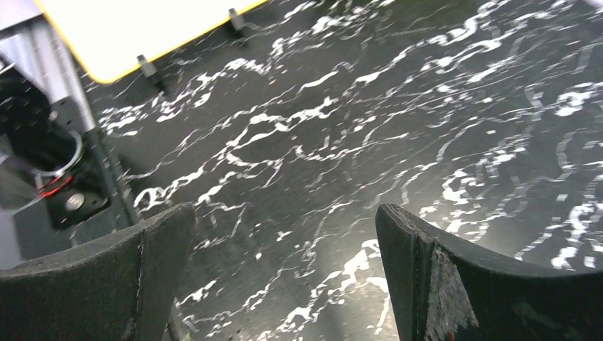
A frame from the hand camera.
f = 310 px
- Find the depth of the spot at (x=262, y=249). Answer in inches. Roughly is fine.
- Roughly 13 in from the viewpoint.
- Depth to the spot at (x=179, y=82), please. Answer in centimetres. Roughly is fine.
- About 45 cm.
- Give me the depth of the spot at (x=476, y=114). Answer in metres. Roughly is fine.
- The spot at (x=476, y=114) sits about 0.39 m away.
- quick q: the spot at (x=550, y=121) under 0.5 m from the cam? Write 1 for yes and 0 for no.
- 1
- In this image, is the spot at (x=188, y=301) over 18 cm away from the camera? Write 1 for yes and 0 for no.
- 1
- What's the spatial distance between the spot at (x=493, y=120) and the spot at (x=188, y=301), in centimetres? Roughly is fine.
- The distance is about 41 cm.
